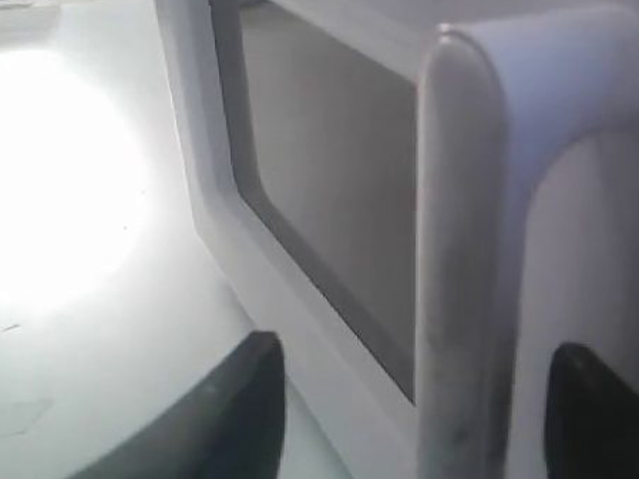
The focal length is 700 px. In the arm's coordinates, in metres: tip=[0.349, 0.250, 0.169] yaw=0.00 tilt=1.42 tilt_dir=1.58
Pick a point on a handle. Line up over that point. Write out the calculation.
Handle: pixel (463, 321)
Where the gripper would land: (414, 392)
Gap right in the picture ≈ 0.007 m
Gap up in the picture ≈ -0.002 m
Picture right, in the arm's axes = (cos(yaw), sin(yaw)) = (cos(0.00), sin(0.00)) = (1.000, 0.000)
Picture up, in the arm's axes = (-sin(yaw), cos(yaw)) = (0.000, 1.000)
Move = gap right × picture right + gap up × picture up = 0.007 × (1.000, 0.000) + (-0.002) × (0.000, 1.000) = (0.007, -0.002) m
Target = tip + move = (0.349, 0.250) + (0.007, -0.002) = (0.356, 0.248) m
Length of the move = √(0.007² + (-0.002)²) = 0.007 m
Lined up before the move (within 0.02 m)? 0.007 < 0.02, so yes
